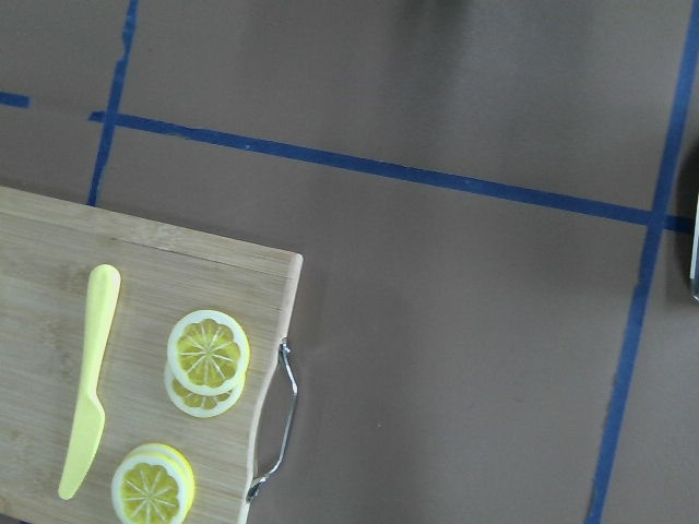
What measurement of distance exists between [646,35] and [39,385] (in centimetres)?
49.7

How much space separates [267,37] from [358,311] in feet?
0.703

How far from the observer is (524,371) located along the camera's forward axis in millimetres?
346

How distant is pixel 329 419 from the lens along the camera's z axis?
363mm

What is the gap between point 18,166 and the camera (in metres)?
0.400

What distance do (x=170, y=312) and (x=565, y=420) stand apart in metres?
0.284

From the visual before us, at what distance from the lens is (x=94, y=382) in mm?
366

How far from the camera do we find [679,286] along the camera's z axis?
334 mm

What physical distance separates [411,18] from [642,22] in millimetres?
157

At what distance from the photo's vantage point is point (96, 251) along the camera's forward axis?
0.372 metres

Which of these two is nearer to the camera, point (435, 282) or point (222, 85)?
point (435, 282)

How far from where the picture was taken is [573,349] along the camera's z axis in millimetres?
342

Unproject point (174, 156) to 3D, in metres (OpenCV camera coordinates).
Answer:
(-0.134, -0.079, 0.383)

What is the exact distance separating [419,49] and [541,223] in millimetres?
150

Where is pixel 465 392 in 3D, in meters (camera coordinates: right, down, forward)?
(0.080, 0.092, 0.351)

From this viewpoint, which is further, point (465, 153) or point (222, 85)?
point (222, 85)

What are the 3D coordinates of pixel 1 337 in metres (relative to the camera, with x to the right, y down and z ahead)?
(-0.263, 0.059, 0.379)

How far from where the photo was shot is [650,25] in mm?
340

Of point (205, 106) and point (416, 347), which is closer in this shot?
point (416, 347)

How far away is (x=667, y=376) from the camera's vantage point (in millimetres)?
333

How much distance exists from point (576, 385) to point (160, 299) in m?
0.296
